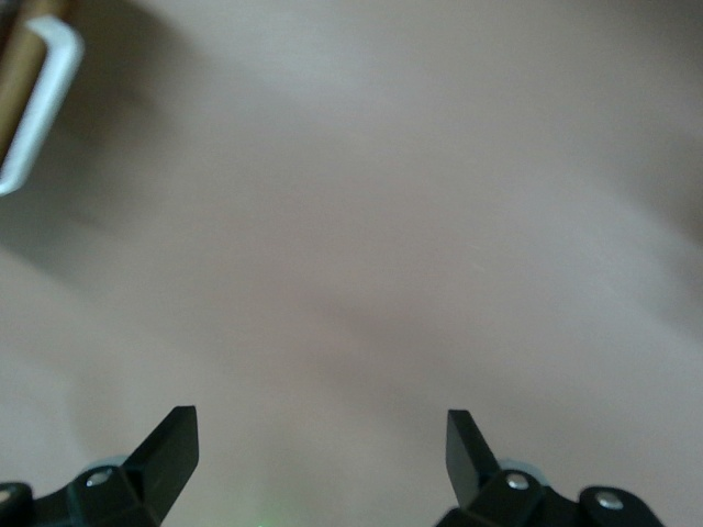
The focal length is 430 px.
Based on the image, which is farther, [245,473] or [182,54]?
[245,473]

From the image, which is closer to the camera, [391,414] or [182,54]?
[182,54]

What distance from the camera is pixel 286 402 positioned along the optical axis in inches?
22.96

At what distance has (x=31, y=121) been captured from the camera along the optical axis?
1.237 ft

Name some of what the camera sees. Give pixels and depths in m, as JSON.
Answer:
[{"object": "handle", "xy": [44, 99], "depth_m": 0.374}]

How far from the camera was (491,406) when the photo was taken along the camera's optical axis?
569 mm

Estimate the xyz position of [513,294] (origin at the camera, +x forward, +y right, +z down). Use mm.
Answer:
(534, 201, 37)

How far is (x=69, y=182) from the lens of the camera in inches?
20.88

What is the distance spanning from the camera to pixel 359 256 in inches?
21.00

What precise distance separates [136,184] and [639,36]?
60.9 centimetres

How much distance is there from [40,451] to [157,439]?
671mm

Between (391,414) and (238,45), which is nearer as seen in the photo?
(238,45)

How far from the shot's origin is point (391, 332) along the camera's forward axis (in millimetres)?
553

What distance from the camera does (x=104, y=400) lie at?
23.50 inches

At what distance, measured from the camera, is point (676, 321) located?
1.745 ft

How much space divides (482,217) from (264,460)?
451 mm

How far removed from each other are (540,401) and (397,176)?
354 mm

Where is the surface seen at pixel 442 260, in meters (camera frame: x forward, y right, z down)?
(0.529, 0.109, -0.006)
